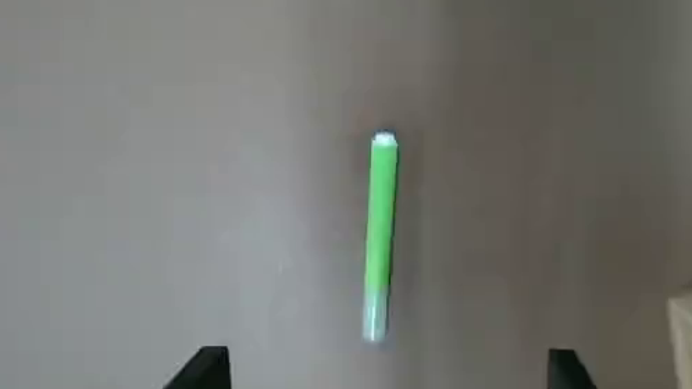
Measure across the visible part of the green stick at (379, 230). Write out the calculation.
Physical size ~ 13.8 cm
Endpoints: (373, 342), (386, 131)
Size in the image = sqrt((386 - 373)**2 + (342 - 131)**2) = 211 px
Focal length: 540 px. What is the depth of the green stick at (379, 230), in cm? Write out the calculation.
Distance from the camera = focal length * physical size / size in the image = 540 * 13.8 / 211 = 35.3 cm
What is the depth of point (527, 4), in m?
0.323
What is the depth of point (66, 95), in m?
0.317
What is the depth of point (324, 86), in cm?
32.4
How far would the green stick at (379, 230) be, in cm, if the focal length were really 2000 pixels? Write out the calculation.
Distance from the camera = focal length * physical size / size in the image = 2000 * 13.8 / 211 = 130.8 cm
